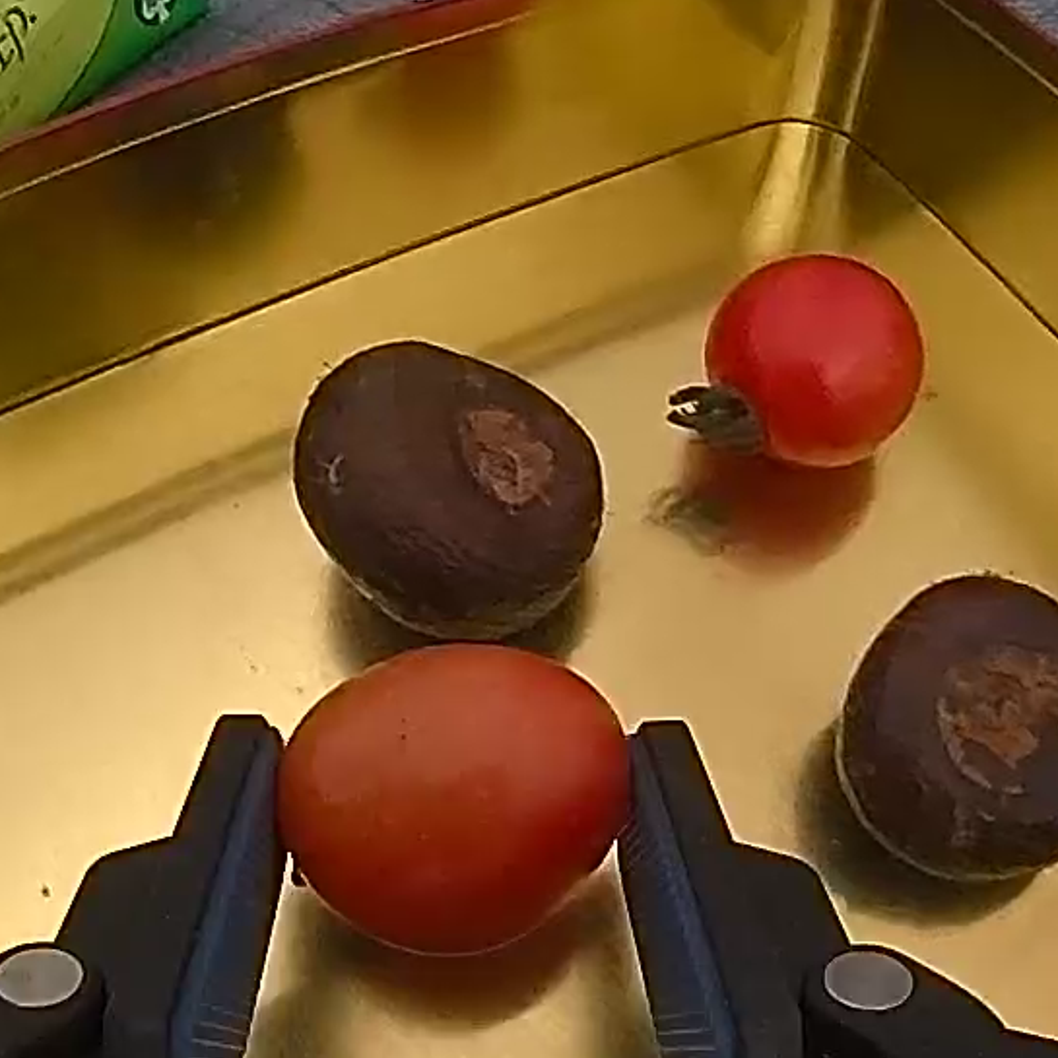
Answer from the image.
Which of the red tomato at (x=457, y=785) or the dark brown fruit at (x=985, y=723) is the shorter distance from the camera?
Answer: The red tomato.
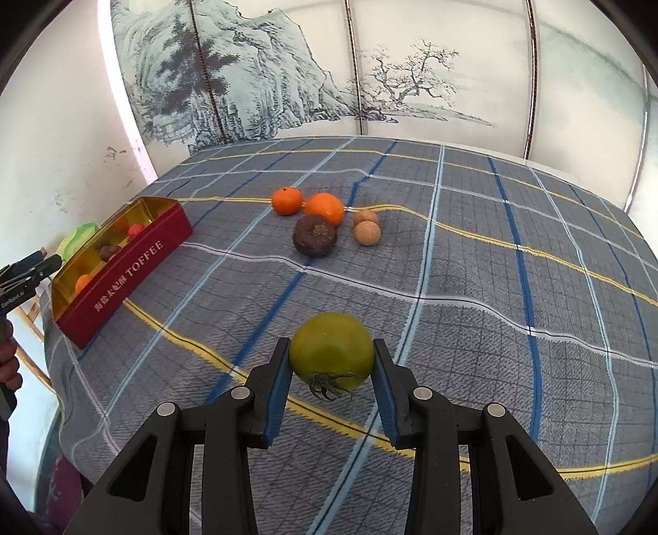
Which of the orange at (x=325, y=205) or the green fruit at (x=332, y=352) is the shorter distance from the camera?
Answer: The green fruit.
